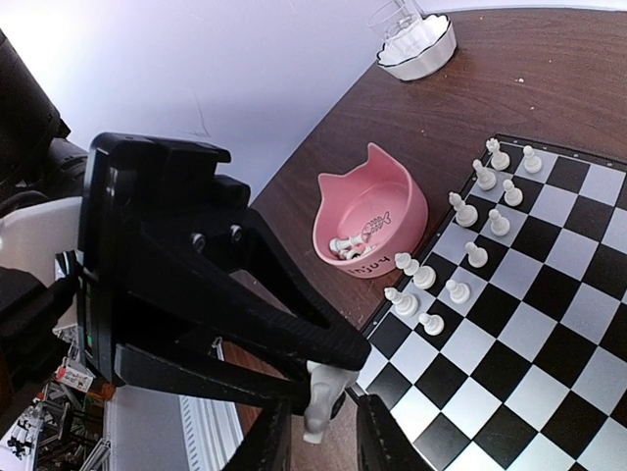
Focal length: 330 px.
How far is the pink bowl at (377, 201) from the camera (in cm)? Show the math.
Physical size ≈ 12.6 cm
Opposite edges: (315, 249), (415, 182)
Size in the image = √((415 - 315)² + (249 - 182)²) = 120 px
Distance from the camera = focal length · physical size / size in the image = 330 · 12.6 / 120 = 34.6 cm
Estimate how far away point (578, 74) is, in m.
0.25
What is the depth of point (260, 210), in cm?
60.3
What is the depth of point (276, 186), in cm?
60.4
